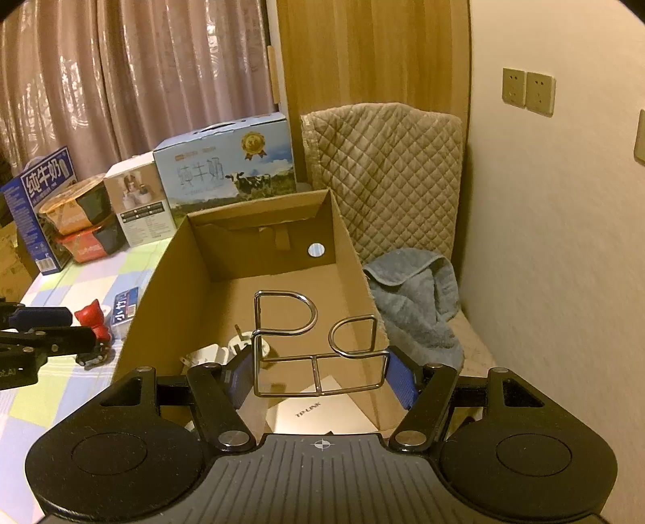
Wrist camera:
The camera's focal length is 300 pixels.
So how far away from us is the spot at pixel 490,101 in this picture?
approx. 568 mm
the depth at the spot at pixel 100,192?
approx. 493 mm
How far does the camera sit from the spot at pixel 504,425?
approx. 55 mm
